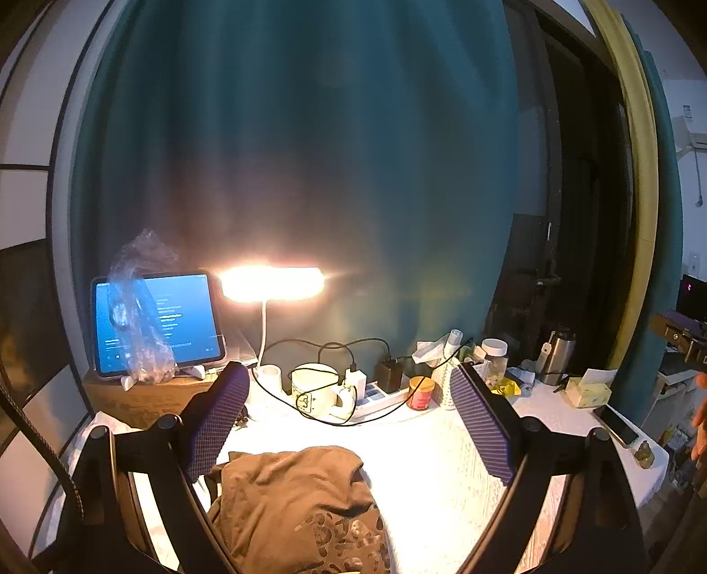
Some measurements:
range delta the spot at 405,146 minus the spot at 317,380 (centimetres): -9.4
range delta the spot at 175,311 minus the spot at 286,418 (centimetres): -10.0
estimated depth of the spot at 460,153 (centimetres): 43.8
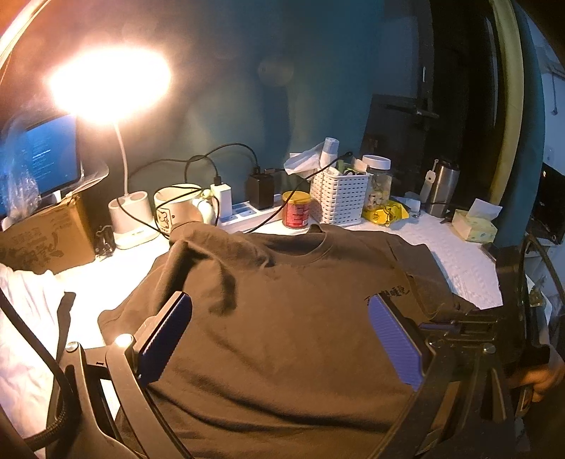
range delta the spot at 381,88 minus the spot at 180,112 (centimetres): 15.9
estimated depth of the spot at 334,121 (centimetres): 39.1
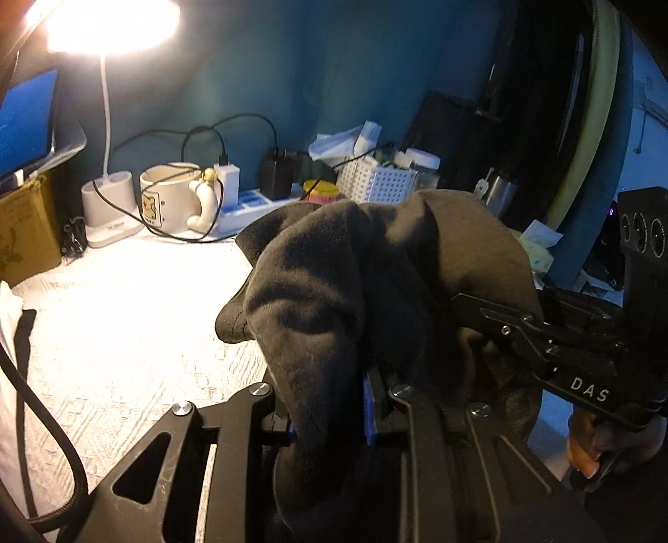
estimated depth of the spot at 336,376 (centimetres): 8.6
